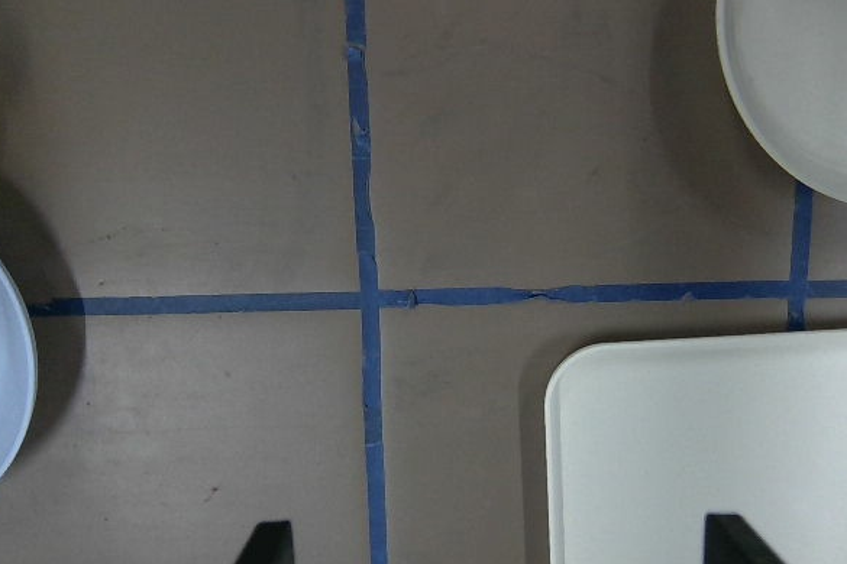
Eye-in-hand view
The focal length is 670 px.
Relative to the camera, the plate seen at (810, 13) sits at a depth of 343 mm.
With respect to the gripper tips, the lateral displacement of the plate seen at (810, 13) is 175 mm right.
